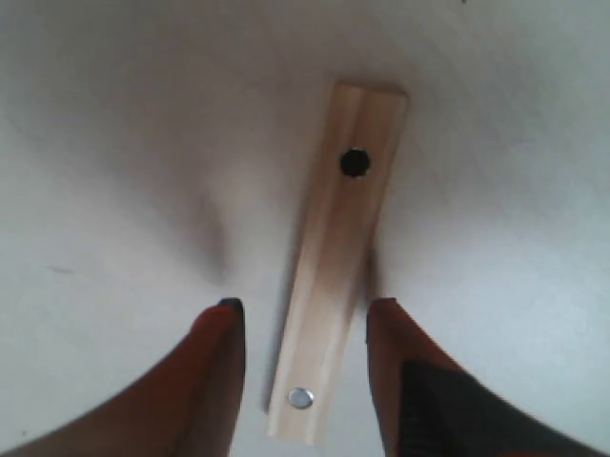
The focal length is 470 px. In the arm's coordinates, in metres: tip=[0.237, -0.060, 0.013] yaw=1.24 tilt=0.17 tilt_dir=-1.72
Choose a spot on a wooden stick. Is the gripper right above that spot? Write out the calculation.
Wooden stick: at (365, 123)
Going straight down, the gripper lands at: (316, 302)
Gap right in the image ≈ 0.011 m
Gap up in the image ≈ 0.050 m
Image right, in the arm's axes = (cos(yaw), sin(yaw)) = (cos(1.24), sin(1.24)) = (0.325, 0.946)
Image up, in the arm's axes = (-sin(yaw), cos(yaw)) = (-0.946, 0.325)
Move = gap right * image right + gap up * image up = 0.011 * (0.325, 0.946) + 0.050 * (-0.946, 0.325) = (-0.044, 0.027) m
Target = tip + move = (0.237, -0.060) + (-0.044, 0.027) = (0.193, -0.033) m
Distance to move = sqrt((-0.044)^2 + 0.027^2) = 0.052 m
Lined up (within 0.02 m)? 0.052 >= 0.02, so no
